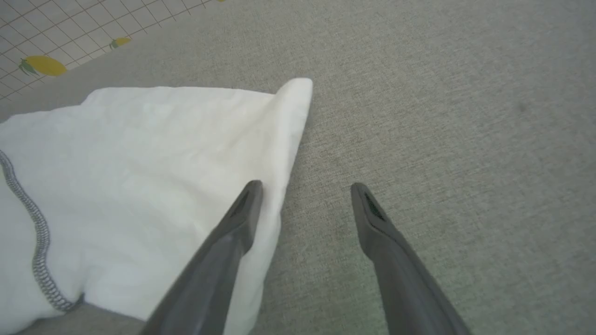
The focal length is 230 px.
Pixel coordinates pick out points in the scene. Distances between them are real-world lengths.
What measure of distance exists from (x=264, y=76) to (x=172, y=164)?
88 mm

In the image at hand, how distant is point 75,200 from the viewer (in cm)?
14.7

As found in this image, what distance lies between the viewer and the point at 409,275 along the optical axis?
0.210 feet

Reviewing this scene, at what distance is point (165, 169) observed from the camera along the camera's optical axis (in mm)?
143

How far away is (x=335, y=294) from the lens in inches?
4.01

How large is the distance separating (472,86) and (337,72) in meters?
0.083

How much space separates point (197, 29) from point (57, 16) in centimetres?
71.3

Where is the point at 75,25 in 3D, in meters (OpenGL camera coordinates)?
(-0.626, 0.400, -0.611)

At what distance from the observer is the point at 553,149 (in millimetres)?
111

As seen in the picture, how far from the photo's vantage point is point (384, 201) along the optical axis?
11.4cm

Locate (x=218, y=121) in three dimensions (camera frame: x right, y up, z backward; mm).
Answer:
(-52, 30, -152)

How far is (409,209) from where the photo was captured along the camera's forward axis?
111 mm

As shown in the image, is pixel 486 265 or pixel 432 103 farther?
pixel 432 103

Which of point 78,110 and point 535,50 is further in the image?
point 78,110

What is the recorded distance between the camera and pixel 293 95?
0.135 metres

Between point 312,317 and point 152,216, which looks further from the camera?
point 152,216

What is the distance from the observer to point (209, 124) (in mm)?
153

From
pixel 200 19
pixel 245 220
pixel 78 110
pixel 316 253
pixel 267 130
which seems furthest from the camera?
pixel 200 19

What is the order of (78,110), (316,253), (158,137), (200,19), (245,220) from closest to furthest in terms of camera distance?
1. (245,220)
2. (316,253)
3. (158,137)
4. (78,110)
5. (200,19)

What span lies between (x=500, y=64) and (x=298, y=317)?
0.186m

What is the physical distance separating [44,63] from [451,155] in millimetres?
1067

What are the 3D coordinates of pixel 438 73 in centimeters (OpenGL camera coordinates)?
(8.9, 5.9, -14.3)

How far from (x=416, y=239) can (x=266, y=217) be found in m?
0.070
